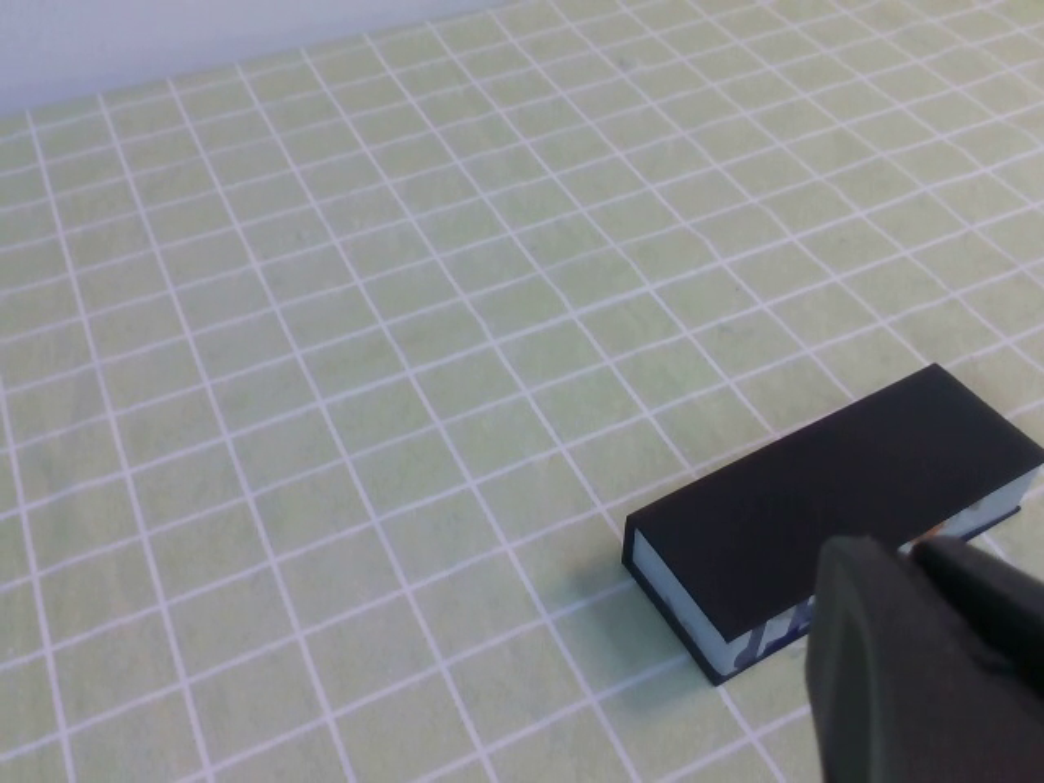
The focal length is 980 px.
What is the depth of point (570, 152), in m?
0.643
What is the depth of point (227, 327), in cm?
54.2
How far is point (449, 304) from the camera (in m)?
0.550
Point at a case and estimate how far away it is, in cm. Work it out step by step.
Location: (832, 514)
Opposite edges: (659, 608), (998, 413)
Size in pixels = sqrt((998 - 659)^2 + (608 - 413)^2) = 391 px
Physical size: about 17.5 cm
Depth = focal length * physical size / size in pixels = 980 * 17.5 / 391 = 43.9 cm
